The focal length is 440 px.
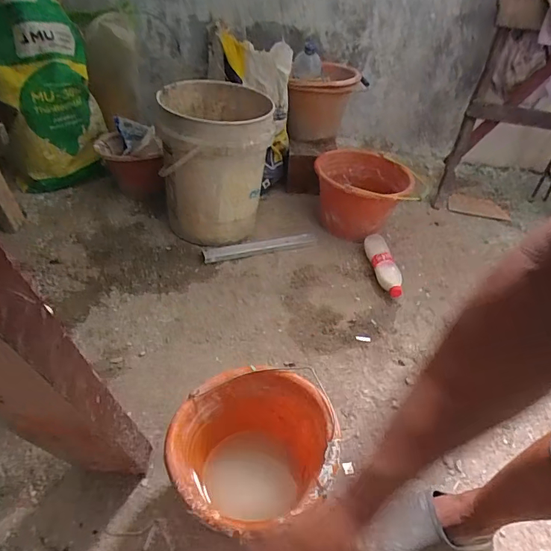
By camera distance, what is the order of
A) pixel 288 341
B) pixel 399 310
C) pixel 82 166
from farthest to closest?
pixel 82 166
pixel 399 310
pixel 288 341

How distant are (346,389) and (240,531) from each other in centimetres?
43.6

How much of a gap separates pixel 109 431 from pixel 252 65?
3.358 feet

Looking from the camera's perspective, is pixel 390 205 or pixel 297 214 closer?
pixel 390 205

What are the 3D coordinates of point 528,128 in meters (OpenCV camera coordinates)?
(0.888, -0.514, 1.525)

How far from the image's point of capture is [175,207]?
1.243 metres

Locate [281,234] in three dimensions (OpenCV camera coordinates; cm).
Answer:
(1.9, -12.4, 132.2)

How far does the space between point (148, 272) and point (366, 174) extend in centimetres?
74.6

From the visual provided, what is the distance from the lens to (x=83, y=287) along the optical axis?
3.589ft

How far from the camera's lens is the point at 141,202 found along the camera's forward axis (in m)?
1.412

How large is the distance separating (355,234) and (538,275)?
112.1 centimetres

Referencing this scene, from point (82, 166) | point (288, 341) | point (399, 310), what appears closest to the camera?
point (288, 341)

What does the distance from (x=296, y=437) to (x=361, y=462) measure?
0.131 metres

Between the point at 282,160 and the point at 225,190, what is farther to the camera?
the point at 282,160

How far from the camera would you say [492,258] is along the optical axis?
1.365 m

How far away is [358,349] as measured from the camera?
1.024 meters

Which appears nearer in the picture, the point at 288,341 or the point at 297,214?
the point at 288,341

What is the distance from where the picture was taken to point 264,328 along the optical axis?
41.65 inches

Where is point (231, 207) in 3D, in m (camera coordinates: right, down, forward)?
(-0.123, -0.193, 1.228)

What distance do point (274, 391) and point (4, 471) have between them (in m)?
0.479

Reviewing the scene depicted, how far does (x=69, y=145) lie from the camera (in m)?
1.399

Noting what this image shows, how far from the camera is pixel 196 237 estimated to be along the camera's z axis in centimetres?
126.1

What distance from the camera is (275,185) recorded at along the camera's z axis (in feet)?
5.154
